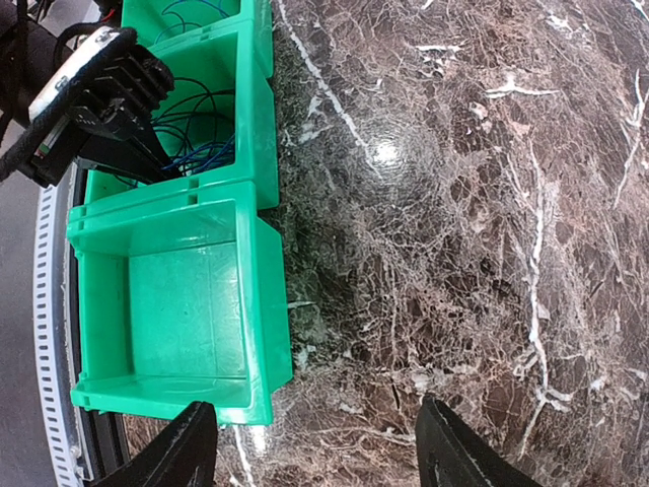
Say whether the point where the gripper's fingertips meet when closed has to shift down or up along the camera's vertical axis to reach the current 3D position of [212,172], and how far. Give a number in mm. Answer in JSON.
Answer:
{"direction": "up", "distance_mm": 90}

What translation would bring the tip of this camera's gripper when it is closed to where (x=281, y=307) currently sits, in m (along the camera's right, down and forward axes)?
(-0.021, -0.012, 0.122)

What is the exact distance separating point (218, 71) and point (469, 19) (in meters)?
0.229

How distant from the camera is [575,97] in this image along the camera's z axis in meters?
0.219

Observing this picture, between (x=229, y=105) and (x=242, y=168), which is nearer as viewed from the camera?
(x=242, y=168)

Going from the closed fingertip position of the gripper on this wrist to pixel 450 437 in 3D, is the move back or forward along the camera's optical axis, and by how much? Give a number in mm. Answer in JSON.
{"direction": "back", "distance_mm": 22}

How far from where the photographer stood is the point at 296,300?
234 mm

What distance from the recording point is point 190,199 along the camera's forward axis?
0.577 ft

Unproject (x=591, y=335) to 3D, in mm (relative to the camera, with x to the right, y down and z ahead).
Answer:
(195, 64, 186)

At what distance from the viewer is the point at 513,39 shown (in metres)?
0.240

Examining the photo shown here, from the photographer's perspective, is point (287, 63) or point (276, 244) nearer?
point (276, 244)

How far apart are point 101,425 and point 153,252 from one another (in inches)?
6.75

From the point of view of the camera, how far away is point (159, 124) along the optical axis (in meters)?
0.271

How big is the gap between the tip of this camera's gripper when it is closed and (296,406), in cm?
14.0

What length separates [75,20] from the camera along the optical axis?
395 millimetres

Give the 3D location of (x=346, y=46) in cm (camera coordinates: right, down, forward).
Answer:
(2.7, -17.3, 27.0)

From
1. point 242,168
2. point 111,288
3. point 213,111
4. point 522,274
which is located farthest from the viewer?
point 213,111

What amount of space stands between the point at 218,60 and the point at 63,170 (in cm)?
13.1

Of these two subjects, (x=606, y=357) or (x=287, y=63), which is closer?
(x=606, y=357)

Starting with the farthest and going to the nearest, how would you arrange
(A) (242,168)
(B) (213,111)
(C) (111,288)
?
(B) (213,111)
(C) (111,288)
(A) (242,168)

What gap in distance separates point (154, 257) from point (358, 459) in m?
0.216

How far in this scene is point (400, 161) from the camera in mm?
239

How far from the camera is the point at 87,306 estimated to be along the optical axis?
0.727 ft

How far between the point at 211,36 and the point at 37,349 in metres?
0.345

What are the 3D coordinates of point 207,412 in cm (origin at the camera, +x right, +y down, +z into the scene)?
(-3.2, 5.0, 9.1)

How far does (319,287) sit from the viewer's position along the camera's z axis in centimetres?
23.3

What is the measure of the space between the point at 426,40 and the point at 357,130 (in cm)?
11.2
